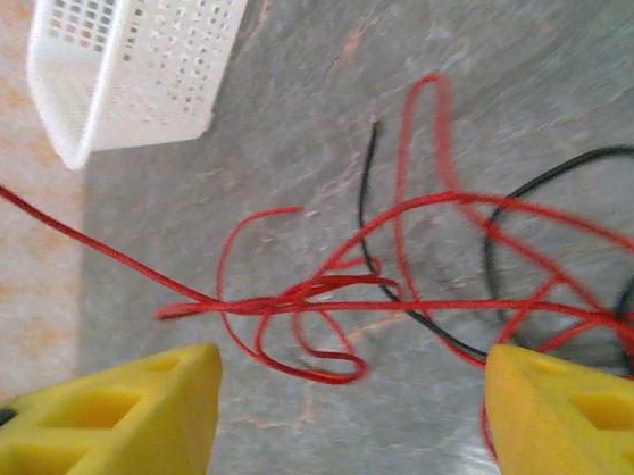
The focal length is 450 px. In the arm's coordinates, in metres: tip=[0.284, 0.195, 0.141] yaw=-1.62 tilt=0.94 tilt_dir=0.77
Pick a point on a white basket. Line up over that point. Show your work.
White basket: at (140, 8)
Going straight down, the gripper lands at: (568, 313)
Offset right in the picture: about -0.217 m
Offset up in the picture: about 0.183 m
Picture right, in the arm's axes = (cos(yaw), sin(yaw)) = (cos(-1.62), sin(-1.62)) = (-0.049, -0.999)
Picture up, in the arm's axes = (-sin(yaw), cos(yaw)) = (0.999, -0.049)
Move = offset right * picture right + offset up * picture up = -0.217 * (-0.049, -0.999) + 0.183 * (0.999, -0.049) = (0.193, 0.208) m
New position = tip + move = (0.284, 0.195) + (0.193, 0.208) = (0.477, 0.403) m
Distance to move = sqrt(0.193^2 + 0.208^2) = 0.284 m
Lined up before the move (within 0.02 m)? 0.284 >= 0.02, so no
